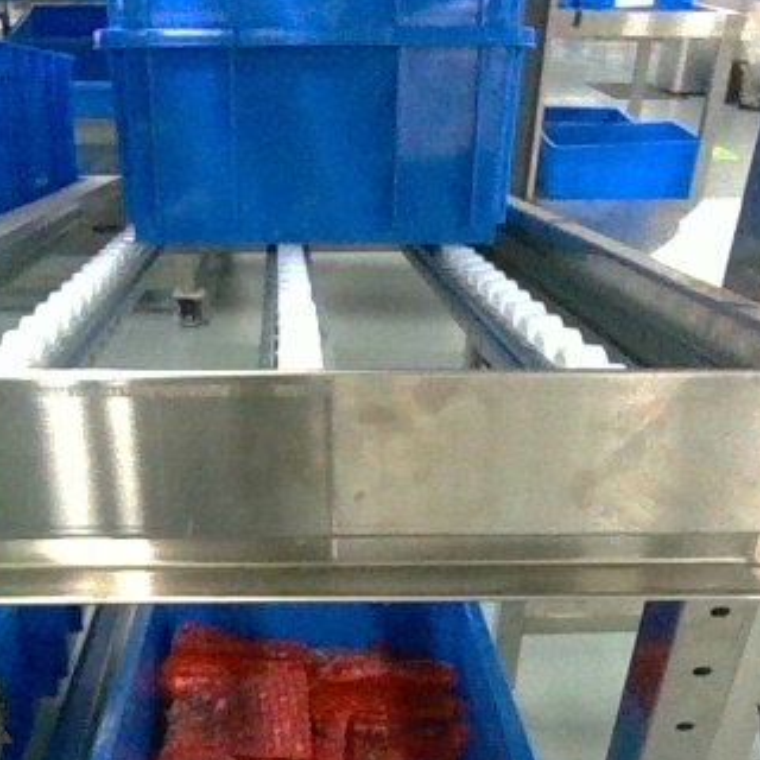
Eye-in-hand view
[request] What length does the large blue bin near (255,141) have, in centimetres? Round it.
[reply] 32 centimetres.
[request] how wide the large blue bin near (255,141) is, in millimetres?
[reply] 158 millimetres.
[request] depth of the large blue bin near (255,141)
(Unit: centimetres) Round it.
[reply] 79 centimetres.
